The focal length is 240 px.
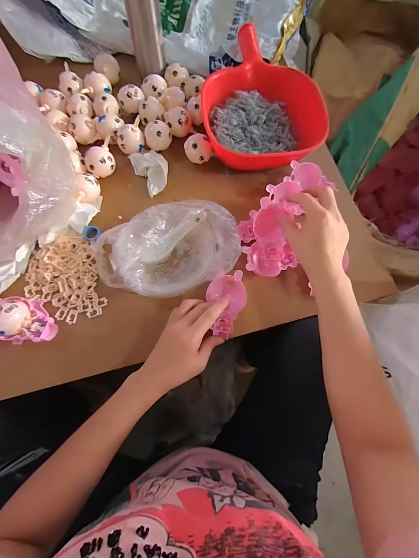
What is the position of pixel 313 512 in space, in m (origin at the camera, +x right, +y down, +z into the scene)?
(0.167, 0.375, 0.382)

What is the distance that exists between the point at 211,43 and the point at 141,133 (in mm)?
312

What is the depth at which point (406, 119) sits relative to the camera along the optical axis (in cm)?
47.2

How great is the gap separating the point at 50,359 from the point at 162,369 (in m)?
0.207

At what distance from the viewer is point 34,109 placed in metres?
0.344

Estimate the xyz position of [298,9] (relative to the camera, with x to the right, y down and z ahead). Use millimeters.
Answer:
(190, -574, 507)

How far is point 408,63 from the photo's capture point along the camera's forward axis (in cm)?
47.3

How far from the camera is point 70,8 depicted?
49.3 cm

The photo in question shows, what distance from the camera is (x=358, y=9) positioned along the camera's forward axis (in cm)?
56.3

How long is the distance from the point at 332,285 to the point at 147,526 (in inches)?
11.78

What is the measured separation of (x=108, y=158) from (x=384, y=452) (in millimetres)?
544

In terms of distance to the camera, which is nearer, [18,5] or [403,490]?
[403,490]

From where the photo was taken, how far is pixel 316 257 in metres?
0.313

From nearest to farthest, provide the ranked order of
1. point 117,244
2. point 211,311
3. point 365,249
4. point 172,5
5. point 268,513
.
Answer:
point 268,513 → point 211,311 → point 117,244 → point 365,249 → point 172,5

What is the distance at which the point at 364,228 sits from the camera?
1.434 feet

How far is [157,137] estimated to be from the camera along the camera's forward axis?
428 millimetres

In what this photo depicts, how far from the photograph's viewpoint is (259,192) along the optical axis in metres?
0.456

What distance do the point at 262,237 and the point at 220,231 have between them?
0.073 m

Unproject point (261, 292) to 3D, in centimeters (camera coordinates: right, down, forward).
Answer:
(8.6, 2.2, 39.4)

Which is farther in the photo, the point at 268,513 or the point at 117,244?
the point at 117,244

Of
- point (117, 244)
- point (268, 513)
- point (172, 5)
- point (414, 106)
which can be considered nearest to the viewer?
point (268, 513)

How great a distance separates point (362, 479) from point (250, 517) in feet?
0.415

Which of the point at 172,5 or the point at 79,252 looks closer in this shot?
the point at 79,252
